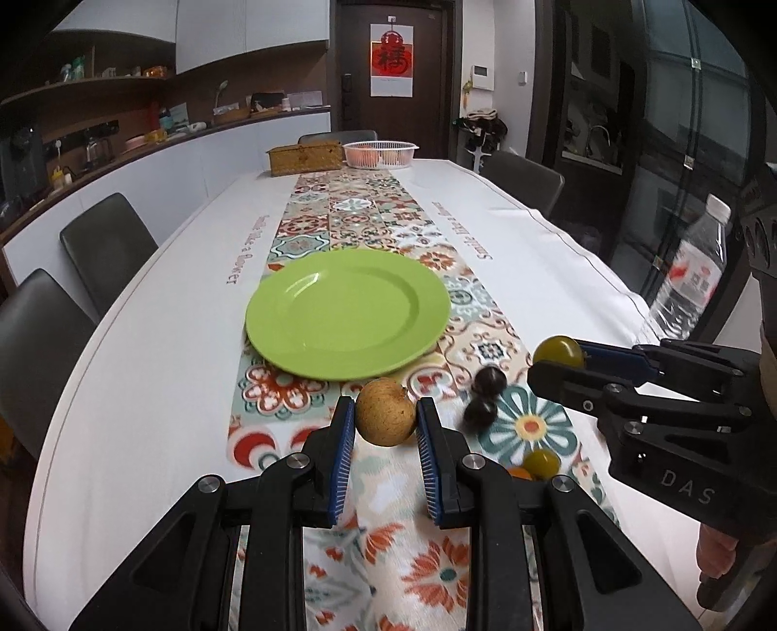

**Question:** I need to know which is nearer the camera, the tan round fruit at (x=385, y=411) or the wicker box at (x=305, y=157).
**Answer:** The tan round fruit.

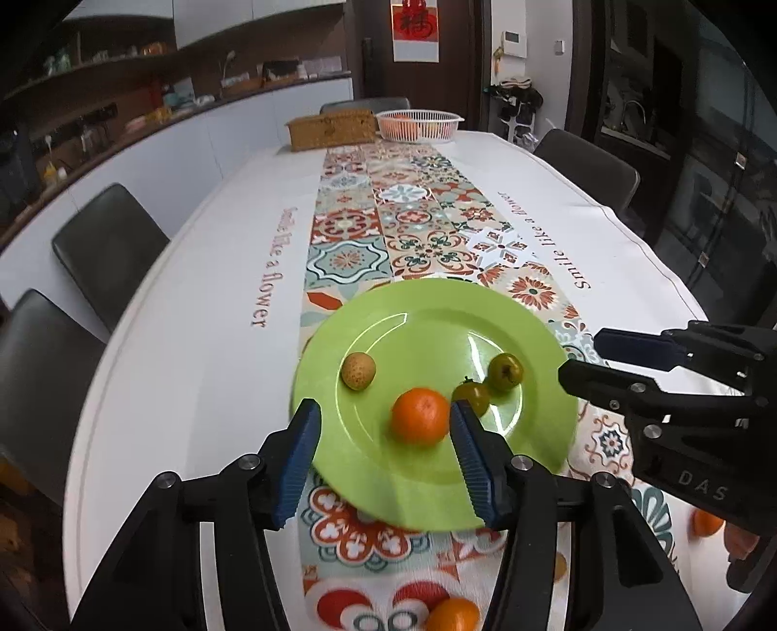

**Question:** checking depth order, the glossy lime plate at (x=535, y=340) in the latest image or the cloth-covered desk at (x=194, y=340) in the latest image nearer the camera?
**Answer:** That would be the glossy lime plate.

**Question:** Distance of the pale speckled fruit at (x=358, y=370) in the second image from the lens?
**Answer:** 0.216m or so.

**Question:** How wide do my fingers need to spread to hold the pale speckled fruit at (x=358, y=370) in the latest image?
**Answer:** It's about 0.025m across.

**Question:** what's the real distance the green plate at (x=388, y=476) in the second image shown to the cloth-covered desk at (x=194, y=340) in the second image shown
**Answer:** 0.249m

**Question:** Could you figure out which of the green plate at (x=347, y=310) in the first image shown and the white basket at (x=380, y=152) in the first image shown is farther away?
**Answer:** The white basket is further away.

